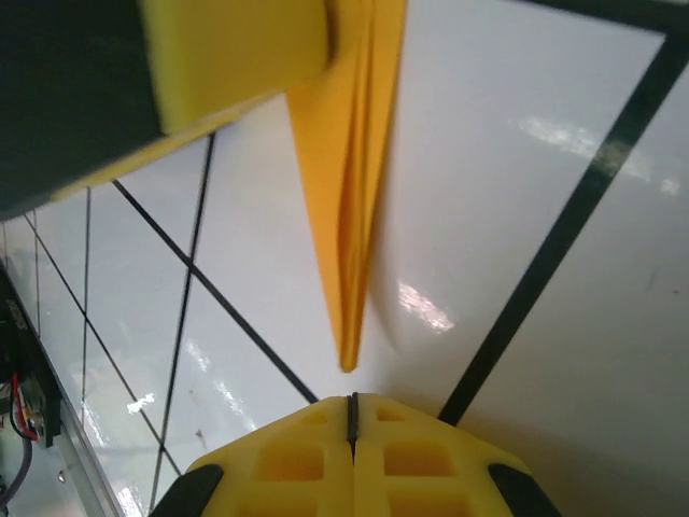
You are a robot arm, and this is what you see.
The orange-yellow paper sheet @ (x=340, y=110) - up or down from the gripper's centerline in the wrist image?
Up
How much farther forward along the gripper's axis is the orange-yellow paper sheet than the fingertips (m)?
0.027 metres
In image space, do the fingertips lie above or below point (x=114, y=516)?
Above
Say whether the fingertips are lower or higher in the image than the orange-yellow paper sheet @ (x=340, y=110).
Lower
